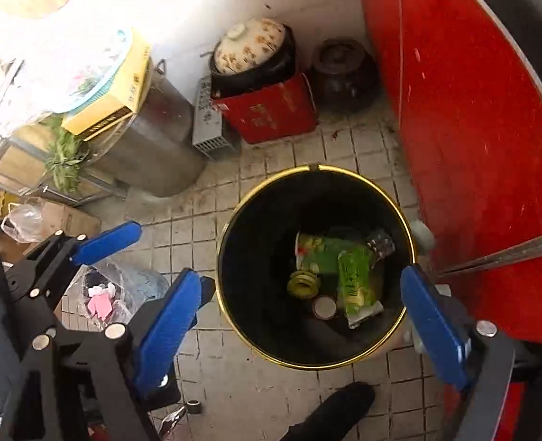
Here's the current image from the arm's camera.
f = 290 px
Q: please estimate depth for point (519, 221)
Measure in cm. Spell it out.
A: Seventeen centimetres
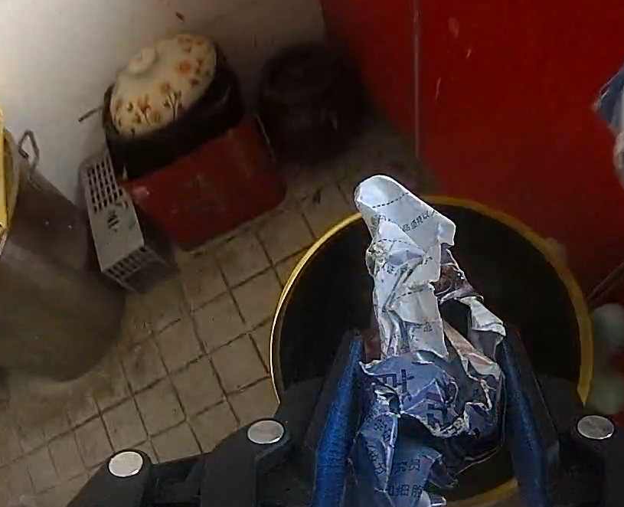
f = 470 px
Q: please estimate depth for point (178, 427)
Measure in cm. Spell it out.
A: Eighty-five centimetres
